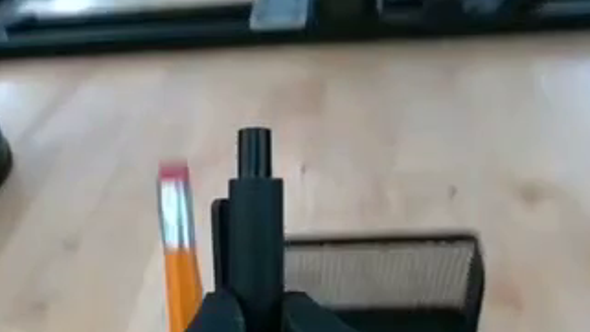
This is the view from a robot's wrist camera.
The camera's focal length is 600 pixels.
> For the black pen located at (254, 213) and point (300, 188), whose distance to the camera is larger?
point (300, 188)
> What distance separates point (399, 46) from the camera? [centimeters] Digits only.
52.4
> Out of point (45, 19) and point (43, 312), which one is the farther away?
point (45, 19)
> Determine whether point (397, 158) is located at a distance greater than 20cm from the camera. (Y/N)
Y
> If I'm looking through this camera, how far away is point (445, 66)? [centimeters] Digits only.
49.0
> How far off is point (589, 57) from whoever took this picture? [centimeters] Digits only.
48.6
